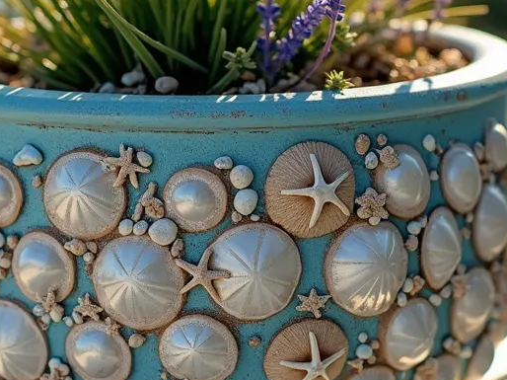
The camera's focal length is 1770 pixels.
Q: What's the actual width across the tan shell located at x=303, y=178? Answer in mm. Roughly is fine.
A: 43
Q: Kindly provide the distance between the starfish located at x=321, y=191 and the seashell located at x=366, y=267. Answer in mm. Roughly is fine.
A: 45
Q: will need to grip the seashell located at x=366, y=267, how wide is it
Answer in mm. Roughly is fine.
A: 40
